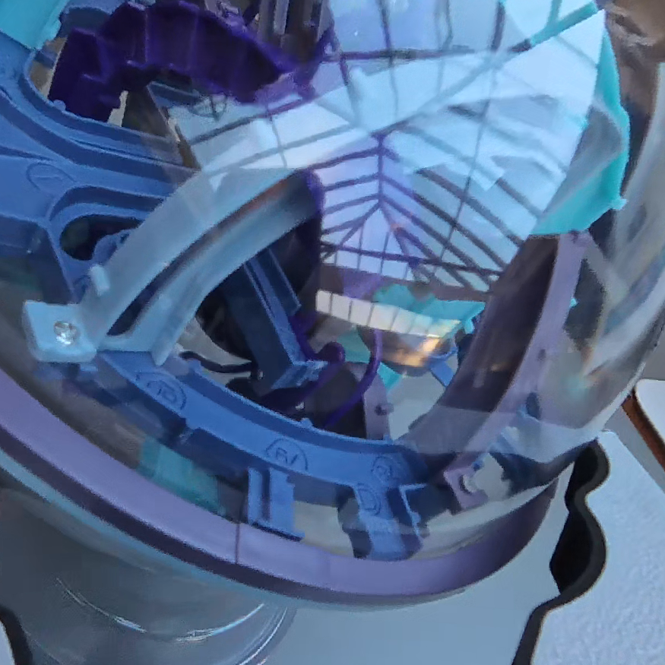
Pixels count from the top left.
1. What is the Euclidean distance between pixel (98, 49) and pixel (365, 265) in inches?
Somewhere around 1.8 in.
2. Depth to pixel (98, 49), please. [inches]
Its depth is about 3.6 in.
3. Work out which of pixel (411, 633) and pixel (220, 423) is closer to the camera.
Pixel (220, 423).
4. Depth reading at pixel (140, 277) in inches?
3.4 in or so.
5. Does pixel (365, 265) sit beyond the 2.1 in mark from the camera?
Yes
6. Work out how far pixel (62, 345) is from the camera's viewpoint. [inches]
Roughly 3.2 in.
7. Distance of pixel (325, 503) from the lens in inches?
3.3 in from the camera.
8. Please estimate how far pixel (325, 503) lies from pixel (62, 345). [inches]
About 1.7 in.
